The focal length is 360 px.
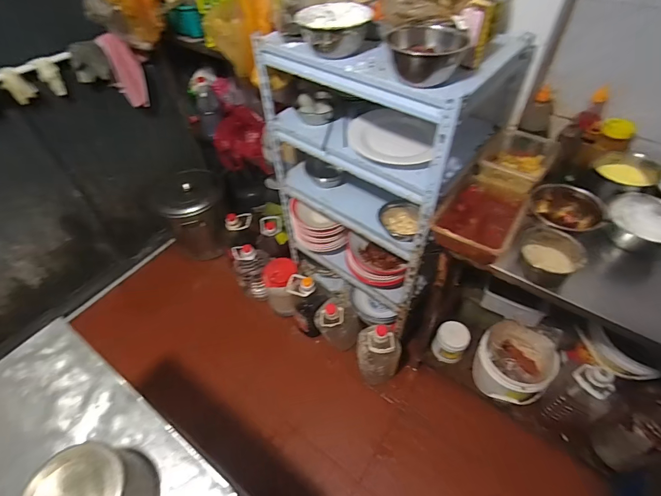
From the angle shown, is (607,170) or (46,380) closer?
(46,380)

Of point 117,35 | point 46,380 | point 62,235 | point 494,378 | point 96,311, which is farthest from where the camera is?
point 96,311

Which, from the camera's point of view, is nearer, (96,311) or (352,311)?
(352,311)

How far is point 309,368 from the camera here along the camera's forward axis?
156.4 cm

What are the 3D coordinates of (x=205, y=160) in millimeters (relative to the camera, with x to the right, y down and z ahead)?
(-740, -518, 2117)

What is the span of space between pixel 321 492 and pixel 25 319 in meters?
1.600

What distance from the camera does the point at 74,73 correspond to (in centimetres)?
143.2

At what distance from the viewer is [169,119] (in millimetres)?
1828

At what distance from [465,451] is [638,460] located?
21.81 inches

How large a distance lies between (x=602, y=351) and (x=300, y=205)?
1.148m

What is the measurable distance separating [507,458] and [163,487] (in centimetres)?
129.1

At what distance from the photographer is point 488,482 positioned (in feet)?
4.556

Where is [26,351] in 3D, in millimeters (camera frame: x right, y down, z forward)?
(-680, 232, 797)

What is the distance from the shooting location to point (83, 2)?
1.351 metres

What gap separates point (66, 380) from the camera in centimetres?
73.1

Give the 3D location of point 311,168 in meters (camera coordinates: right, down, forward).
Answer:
(-0.067, -0.282, 1.255)

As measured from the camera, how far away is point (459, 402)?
4.820 ft

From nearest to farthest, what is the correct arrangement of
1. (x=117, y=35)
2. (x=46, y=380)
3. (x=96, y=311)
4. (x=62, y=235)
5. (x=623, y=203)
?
(x=46, y=380) → (x=623, y=203) → (x=117, y=35) → (x=62, y=235) → (x=96, y=311)

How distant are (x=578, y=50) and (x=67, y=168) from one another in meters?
1.957

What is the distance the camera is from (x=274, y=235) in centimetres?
171.7

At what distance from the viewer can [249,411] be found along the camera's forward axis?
143.7 cm

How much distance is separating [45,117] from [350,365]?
1.623m

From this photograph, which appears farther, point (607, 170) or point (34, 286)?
point (34, 286)
